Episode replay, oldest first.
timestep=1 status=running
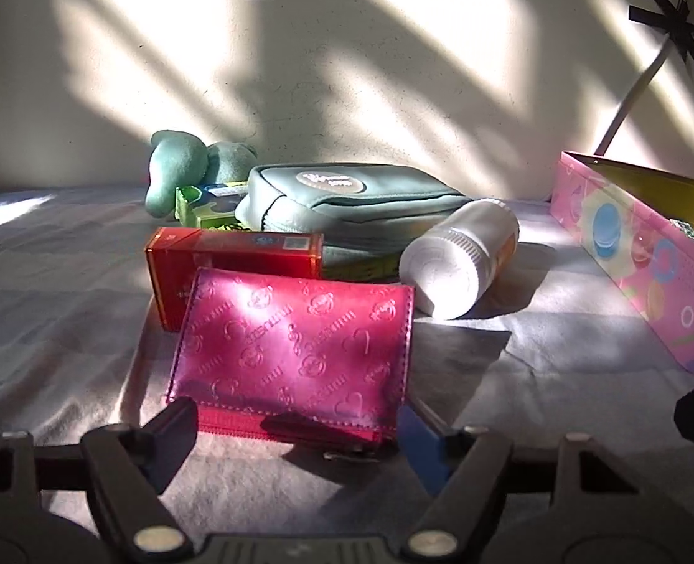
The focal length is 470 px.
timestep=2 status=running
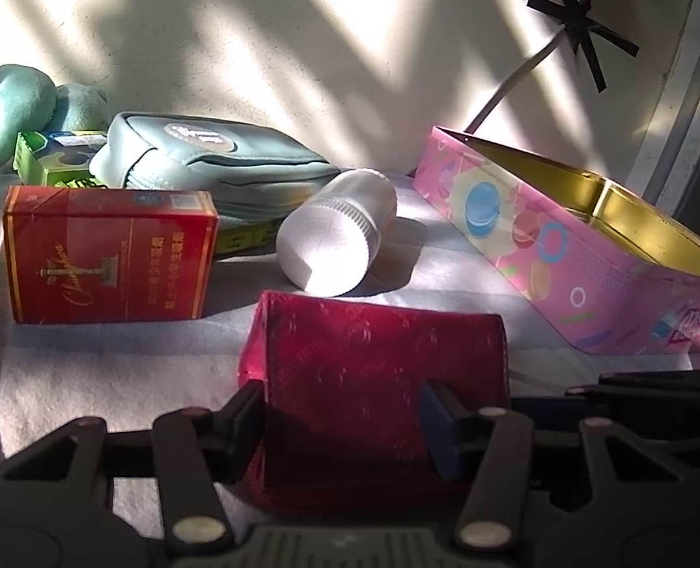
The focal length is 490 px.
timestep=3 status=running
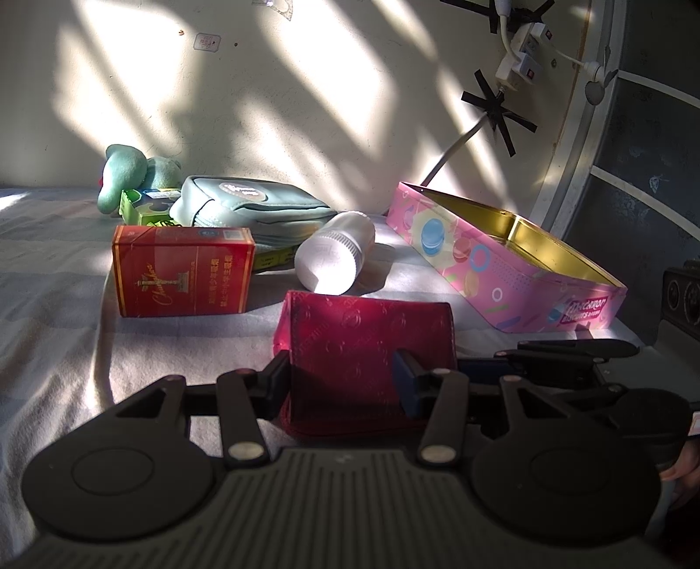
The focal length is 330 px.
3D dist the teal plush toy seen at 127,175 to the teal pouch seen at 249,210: 6.9 in
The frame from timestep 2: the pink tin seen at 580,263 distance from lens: 11.5 in
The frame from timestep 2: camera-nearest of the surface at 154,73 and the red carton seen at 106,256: the red carton seen at 106,256
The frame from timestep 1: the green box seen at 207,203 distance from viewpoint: 13.4 in
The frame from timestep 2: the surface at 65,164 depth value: 9.9 in
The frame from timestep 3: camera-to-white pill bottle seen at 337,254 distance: 9.7 in
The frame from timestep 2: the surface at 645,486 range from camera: 2.4 in
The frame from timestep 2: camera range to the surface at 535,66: 20.8 in
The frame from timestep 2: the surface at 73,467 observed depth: 2.9 in
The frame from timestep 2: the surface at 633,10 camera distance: 20.6 in
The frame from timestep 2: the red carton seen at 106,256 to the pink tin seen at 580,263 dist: 10.7 in
